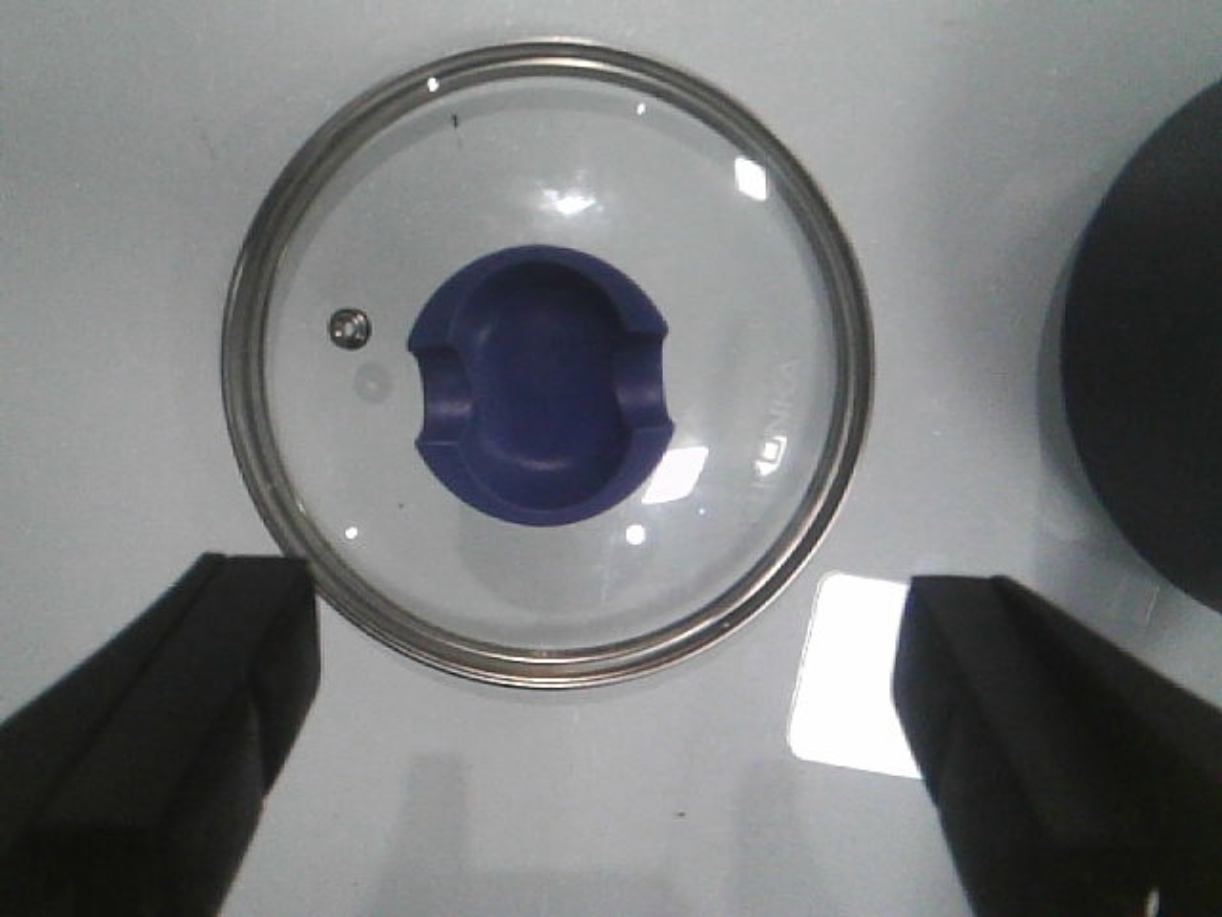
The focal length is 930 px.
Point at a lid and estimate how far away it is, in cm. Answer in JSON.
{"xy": [548, 329], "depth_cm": 20.9}
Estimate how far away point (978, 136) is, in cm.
25.6
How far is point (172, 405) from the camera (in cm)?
25.5
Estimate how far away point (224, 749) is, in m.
0.078
